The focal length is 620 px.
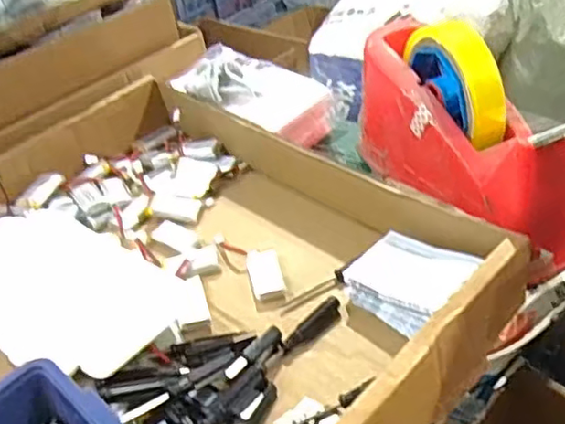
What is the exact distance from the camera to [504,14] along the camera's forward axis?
1176 millimetres

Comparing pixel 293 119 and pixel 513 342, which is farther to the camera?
pixel 513 342

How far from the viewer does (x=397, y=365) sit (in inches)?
11.87

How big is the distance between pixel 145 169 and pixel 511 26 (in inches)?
37.45

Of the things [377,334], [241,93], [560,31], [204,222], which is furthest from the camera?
[560,31]

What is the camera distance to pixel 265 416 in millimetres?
346

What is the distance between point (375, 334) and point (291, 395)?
63 mm

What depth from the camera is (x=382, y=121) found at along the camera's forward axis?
1.511 feet

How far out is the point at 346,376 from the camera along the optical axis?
14.27 inches

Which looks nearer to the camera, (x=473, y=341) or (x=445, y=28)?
(x=473, y=341)

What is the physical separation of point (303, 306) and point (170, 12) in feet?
1.144

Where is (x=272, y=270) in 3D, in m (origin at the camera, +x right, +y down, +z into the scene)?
(-0.006, 0.039, 0.424)

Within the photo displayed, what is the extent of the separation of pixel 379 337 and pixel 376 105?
0.591 ft

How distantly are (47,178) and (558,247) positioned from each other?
1.270ft

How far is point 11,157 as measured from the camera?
0.500m

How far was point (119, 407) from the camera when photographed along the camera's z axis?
1.173 ft

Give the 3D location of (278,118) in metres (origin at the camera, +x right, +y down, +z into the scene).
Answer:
(-0.003, -0.078, 0.518)

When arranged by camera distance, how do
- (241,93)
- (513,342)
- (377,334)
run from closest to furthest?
(377,334), (241,93), (513,342)

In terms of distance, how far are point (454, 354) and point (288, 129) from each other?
0.254m

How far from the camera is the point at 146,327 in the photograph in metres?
0.388

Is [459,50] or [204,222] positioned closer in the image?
[459,50]

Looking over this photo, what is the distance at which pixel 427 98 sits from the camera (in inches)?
16.24

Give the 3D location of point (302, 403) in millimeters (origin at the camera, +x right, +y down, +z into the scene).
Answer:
(11, 106, 346)
